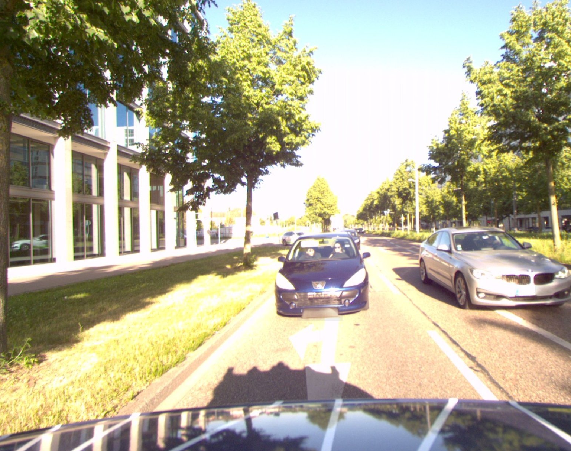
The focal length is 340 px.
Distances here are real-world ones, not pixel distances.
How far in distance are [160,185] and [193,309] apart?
2789 centimetres

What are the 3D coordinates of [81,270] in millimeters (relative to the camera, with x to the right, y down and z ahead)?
(-8815, 2010, 16742)

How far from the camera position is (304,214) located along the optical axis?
5212 centimetres

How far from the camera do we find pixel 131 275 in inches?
577

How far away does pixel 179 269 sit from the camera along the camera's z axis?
1553 cm

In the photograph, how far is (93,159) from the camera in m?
25.8

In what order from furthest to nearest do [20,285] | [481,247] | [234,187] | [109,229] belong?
1. [109,229]
2. [234,187]
3. [20,285]
4. [481,247]

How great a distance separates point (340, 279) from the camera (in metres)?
5.73

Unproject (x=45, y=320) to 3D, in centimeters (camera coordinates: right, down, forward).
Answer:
(-452, 183, 736)

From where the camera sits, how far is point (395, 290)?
8.48 metres

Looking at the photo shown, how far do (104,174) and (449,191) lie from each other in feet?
149

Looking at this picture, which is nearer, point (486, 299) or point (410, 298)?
point (486, 299)

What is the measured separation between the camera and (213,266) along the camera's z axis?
52.4 ft

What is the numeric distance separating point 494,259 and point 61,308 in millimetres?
9192

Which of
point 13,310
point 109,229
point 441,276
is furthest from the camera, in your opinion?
point 109,229

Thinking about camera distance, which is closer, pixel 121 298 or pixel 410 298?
pixel 410 298

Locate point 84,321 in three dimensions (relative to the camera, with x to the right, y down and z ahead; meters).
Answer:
(-3.66, 1.81, 7.01)

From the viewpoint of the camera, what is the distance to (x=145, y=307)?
26.0 feet

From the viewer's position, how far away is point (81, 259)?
23.8 m

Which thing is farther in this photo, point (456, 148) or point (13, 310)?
point (456, 148)

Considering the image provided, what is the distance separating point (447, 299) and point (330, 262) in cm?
280

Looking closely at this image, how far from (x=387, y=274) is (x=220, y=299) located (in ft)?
19.2

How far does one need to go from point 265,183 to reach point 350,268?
11.6m
